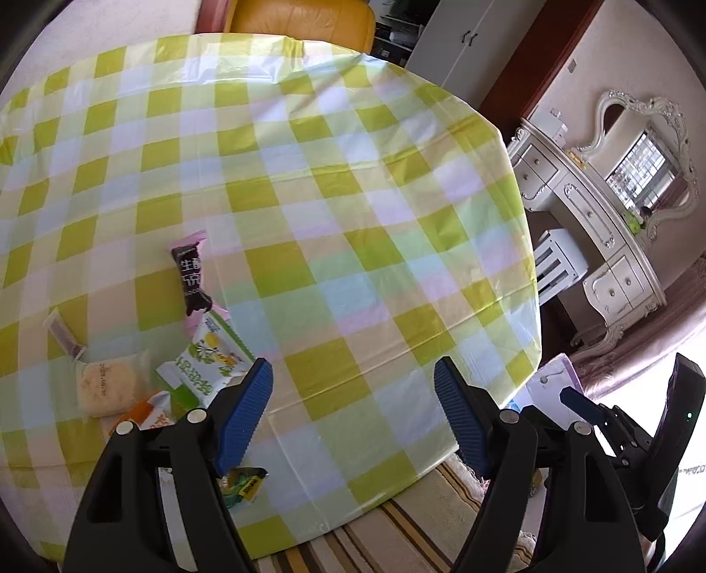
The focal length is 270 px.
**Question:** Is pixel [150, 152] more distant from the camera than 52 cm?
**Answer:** No.

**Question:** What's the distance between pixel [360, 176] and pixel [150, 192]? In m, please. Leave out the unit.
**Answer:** 0.277

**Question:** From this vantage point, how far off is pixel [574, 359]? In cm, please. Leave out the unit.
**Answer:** 108.7

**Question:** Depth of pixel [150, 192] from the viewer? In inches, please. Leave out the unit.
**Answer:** 9.4

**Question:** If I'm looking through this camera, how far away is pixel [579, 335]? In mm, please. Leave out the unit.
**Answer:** 1341

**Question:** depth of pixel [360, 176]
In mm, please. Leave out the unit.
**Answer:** 351

